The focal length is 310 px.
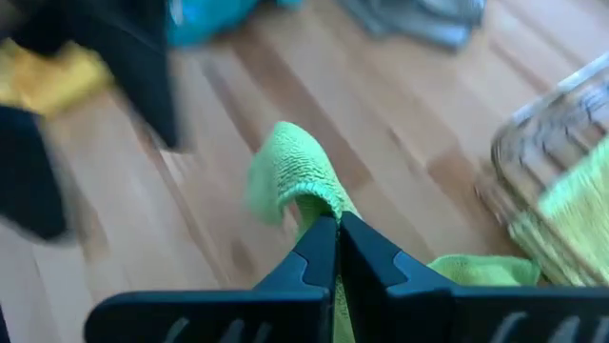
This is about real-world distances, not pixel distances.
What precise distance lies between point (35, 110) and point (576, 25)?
619 mm

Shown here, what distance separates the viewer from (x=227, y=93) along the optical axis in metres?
0.351

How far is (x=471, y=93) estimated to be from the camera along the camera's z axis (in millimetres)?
309

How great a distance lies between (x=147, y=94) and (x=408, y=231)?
0.247 meters

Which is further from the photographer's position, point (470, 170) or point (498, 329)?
point (470, 170)

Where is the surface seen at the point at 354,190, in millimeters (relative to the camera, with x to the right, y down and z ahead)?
(45, 17, 302)

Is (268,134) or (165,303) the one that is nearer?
(165,303)

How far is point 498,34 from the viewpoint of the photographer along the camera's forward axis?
0.320 meters

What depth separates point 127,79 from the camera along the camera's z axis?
0.099 meters

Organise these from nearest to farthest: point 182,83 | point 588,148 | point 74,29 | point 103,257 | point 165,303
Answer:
point 165,303
point 74,29
point 588,148
point 103,257
point 182,83

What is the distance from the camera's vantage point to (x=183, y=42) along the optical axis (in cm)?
37.4

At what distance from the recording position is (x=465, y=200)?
284 millimetres

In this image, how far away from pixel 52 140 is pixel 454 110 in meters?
0.462

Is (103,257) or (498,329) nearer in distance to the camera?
(498,329)

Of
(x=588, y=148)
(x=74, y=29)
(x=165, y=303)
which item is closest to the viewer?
(x=165, y=303)

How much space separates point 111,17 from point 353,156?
0.242 m

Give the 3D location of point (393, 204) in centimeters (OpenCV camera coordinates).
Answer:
(8.0, 3.0, 29.3)

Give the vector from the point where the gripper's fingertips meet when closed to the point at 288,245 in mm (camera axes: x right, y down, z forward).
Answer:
(-30, 52, 188)

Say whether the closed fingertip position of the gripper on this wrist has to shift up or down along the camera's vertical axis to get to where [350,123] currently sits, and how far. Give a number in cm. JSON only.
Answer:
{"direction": "up", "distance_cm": 6.9}

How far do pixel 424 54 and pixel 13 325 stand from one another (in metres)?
0.515

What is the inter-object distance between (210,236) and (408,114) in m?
0.236

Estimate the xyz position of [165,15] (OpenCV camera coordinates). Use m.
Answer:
(-0.054, -0.059, 0.114)

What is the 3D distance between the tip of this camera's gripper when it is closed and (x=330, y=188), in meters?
0.015

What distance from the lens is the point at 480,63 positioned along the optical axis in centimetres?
31.6

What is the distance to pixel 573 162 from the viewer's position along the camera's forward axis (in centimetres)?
27.8

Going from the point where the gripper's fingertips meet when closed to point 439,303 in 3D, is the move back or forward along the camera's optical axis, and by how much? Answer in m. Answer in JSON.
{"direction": "back", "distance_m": 0.069}

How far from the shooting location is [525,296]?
0.034 metres
